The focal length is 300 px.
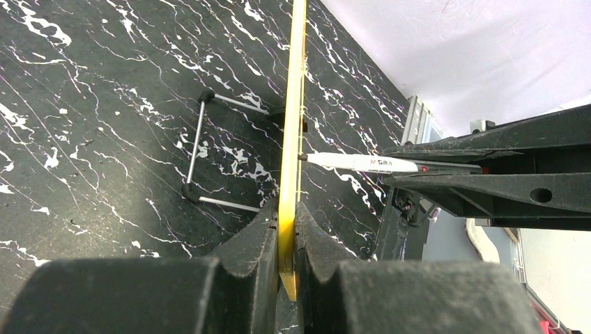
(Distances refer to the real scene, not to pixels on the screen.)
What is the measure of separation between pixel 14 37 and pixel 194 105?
185mm

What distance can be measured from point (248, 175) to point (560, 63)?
0.72m

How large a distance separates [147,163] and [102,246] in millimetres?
97

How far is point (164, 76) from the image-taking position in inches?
15.14

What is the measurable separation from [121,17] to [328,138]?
1.156 feet

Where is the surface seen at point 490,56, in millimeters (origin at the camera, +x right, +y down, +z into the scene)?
(459, -260, 682)

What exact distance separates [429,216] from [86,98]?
2.103ft

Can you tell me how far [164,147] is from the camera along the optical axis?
35.1 centimetres

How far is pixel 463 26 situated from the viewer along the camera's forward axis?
0.66 m

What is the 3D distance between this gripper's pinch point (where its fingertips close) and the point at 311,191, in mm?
320

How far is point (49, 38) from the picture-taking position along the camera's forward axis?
0.32m

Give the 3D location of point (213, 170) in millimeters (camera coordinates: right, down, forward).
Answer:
(-96, 0, 378)

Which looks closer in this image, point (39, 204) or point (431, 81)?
point (39, 204)

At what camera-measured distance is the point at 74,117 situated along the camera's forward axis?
1.000 feet

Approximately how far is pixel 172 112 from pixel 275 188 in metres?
0.17

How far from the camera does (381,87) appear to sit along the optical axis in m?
0.73

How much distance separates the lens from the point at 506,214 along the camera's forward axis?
0.631 feet

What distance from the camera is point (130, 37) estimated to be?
1.229ft

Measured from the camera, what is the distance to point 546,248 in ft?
3.02

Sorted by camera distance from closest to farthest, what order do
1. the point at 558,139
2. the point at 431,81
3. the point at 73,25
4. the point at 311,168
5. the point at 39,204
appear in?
the point at 558,139
the point at 39,204
the point at 73,25
the point at 311,168
the point at 431,81

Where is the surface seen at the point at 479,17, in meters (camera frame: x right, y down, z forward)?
(0.405, -0.326, 0.635)

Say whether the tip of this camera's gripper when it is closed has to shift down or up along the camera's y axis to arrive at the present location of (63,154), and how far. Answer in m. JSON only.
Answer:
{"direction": "up", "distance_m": 0.032}

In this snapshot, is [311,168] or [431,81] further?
[431,81]

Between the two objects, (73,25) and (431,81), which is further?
(431,81)

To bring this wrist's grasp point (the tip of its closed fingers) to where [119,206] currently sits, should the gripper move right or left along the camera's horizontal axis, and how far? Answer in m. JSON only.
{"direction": "left", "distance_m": 0.169}

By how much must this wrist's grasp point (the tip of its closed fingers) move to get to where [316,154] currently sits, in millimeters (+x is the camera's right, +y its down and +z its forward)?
(18, -26, 25)

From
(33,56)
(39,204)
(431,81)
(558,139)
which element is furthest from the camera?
(431,81)
